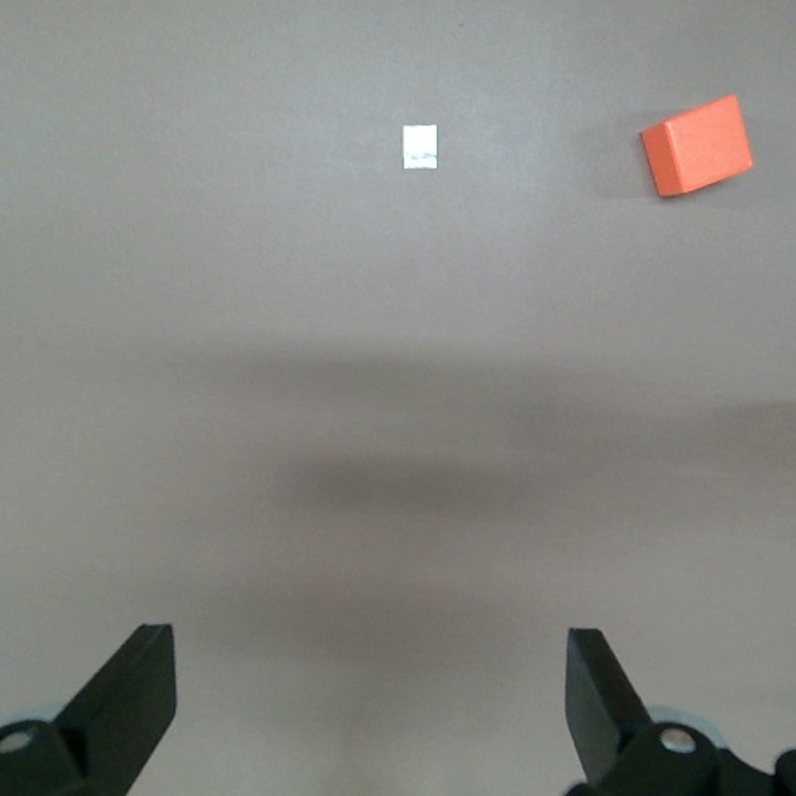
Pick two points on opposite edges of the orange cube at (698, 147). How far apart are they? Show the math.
Physical span ≈ 4.8 cm
Edges: (685, 113), (711, 182)
Span in the image = √((711 - 685)² + (182 - 113)²) = 74 px
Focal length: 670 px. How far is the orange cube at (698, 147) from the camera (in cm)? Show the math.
Distance = focal length × physical span / span in the image = 670 × 4.8 / 74 = 43.5 cm
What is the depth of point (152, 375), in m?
0.52
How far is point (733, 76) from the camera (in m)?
0.47
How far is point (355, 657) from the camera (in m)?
0.58
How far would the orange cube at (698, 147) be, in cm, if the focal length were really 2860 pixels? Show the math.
Distance = focal length × physical span / span in the image = 2860 × 4.8 / 74 = 185.5 cm
